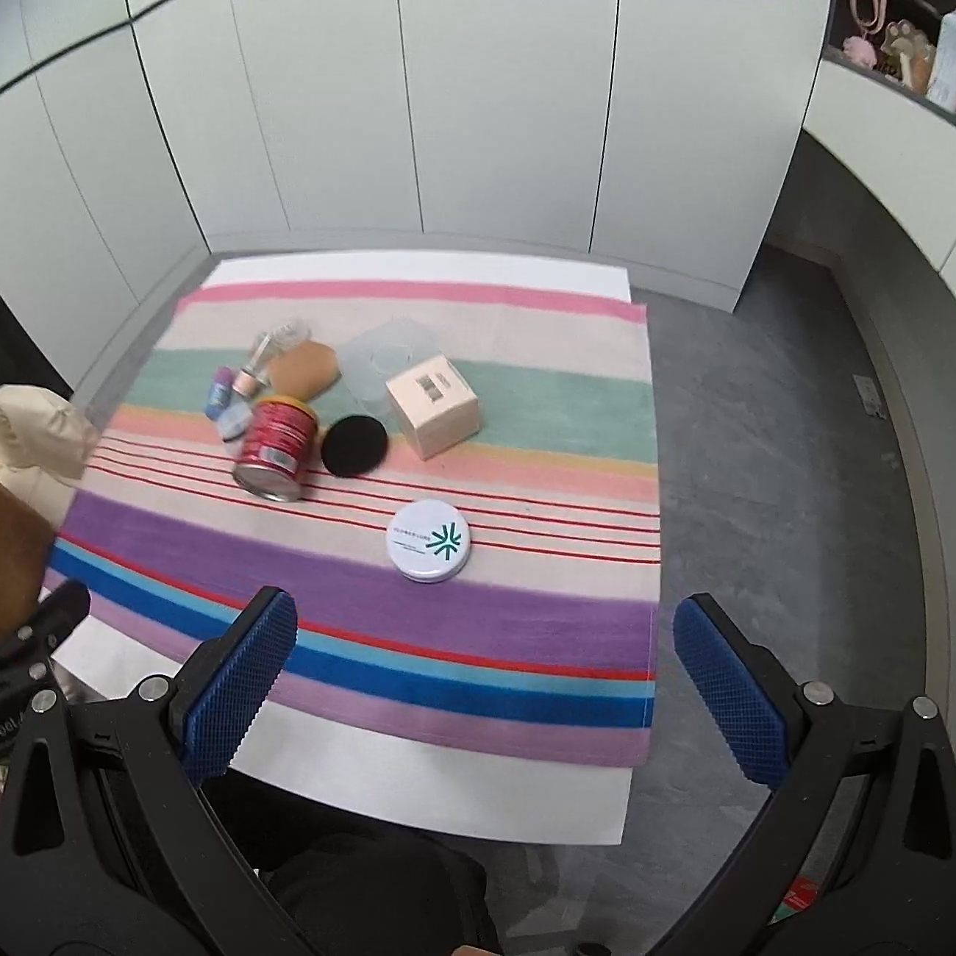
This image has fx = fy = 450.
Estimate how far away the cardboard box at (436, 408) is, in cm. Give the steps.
Real size ≈ 6.4 cm
Edges: (414, 367), (455, 443)
Apparent size = √((455 − 414)² + (443 − 367)²) = 86 px
Depth = focal length × real size ÷ apparent size = 450 × 6.4 ÷ 86 = 33.5 cm
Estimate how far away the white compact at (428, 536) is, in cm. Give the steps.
Real size ≈ 5.7 cm
Edges: (428, 498), (428, 582)
Apparent size = 582 − 498 = 84 px
Depth = focal length × real size ÷ apparent size = 450 × 5.7 ÷ 84 = 30.5 cm
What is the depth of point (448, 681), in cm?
25.9
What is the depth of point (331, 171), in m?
1.021
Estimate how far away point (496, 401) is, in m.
0.368
